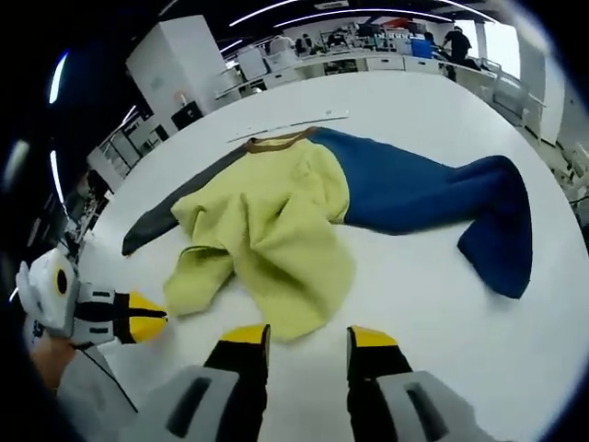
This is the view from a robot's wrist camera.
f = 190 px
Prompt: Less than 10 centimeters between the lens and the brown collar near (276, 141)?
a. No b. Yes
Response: a

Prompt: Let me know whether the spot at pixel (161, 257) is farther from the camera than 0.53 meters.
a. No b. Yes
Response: a

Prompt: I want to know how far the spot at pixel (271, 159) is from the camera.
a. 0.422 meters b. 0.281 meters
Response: b

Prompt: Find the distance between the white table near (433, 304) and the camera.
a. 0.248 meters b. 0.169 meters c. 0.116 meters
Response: c

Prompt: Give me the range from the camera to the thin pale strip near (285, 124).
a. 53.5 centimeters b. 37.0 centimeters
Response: b

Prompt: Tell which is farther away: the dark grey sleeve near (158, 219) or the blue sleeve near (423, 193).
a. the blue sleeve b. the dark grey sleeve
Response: b

